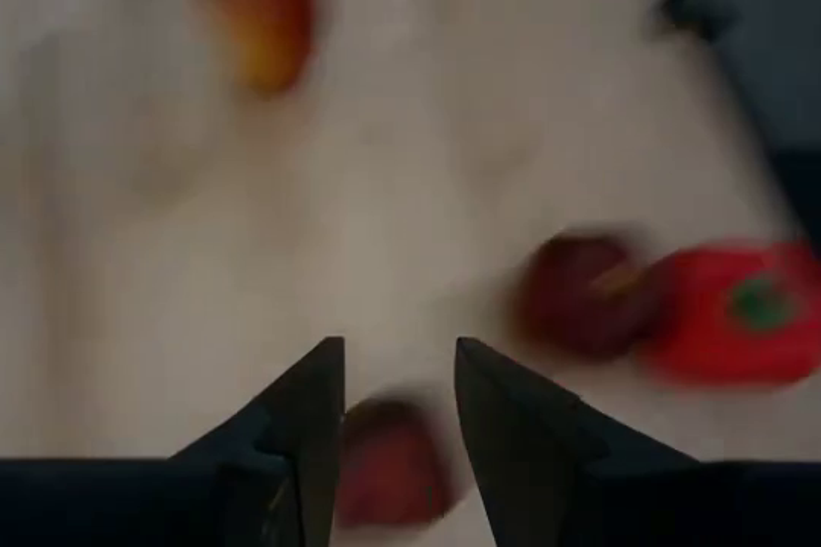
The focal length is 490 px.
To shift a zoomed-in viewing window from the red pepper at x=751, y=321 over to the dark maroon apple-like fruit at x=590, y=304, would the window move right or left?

left

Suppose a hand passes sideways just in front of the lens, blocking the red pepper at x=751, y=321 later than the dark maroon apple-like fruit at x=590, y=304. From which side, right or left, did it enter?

left

